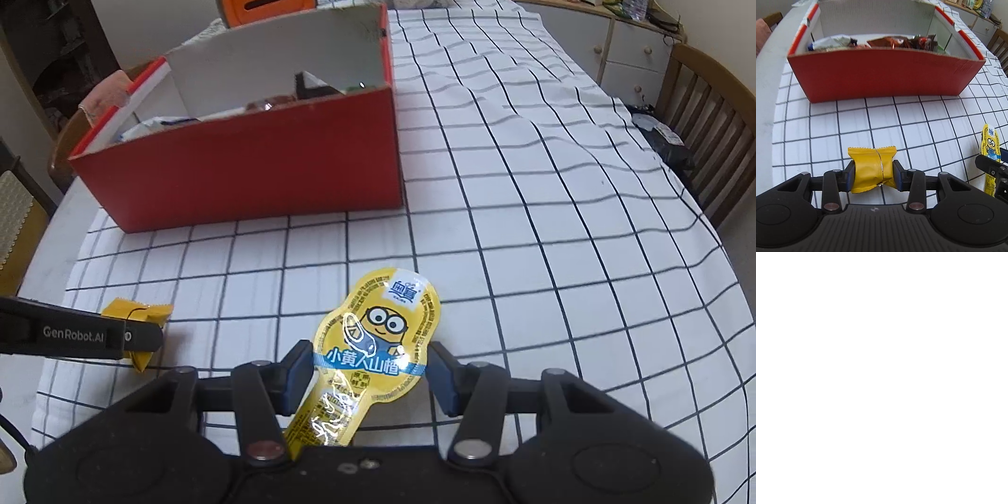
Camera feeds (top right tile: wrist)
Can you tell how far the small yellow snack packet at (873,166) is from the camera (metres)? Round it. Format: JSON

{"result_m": 0.14}

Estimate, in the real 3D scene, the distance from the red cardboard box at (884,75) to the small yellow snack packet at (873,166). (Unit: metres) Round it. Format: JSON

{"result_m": 0.12}

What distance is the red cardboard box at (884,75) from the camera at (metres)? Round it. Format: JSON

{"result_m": 0.19}

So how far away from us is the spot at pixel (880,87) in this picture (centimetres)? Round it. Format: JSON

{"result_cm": 21}

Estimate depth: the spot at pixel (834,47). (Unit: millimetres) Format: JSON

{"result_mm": 189}

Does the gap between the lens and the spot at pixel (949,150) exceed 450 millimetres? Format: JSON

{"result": false}

